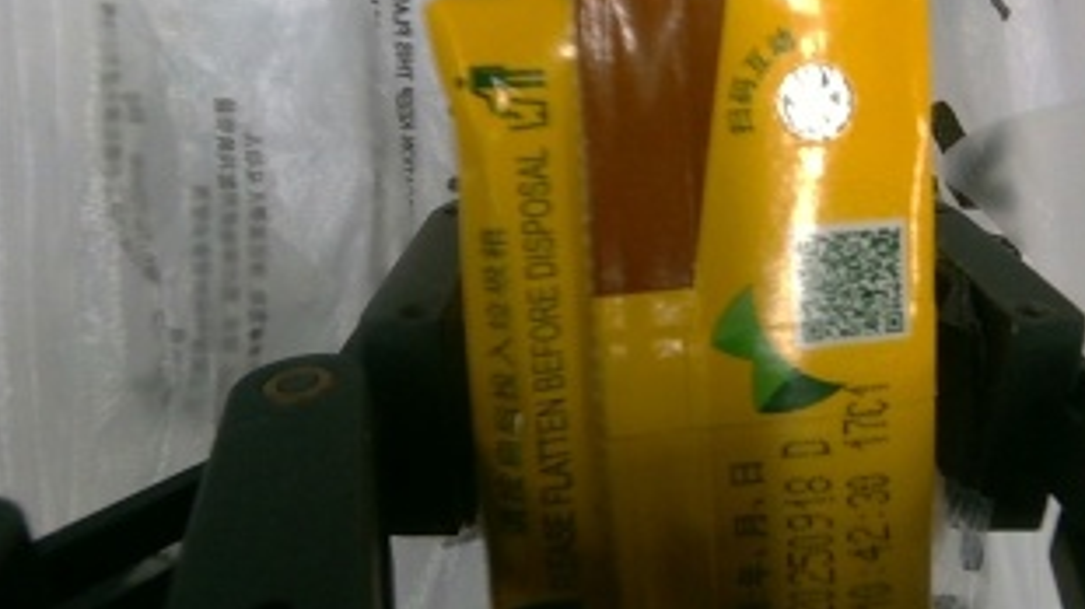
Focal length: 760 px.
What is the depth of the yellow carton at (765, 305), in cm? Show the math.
Actual span ≈ 4.3 cm
Opposite edges: (466, 320), (931, 298)
Apparent span = sqrt((931 - 466)^2 + (320 - 298)^2) = 466 px
Distance = focal length * actual span / apparent span = 760 * 4.3 / 466 = 7.0 cm
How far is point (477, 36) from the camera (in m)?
0.066
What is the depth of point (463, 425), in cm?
7.6
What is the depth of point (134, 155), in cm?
15.1
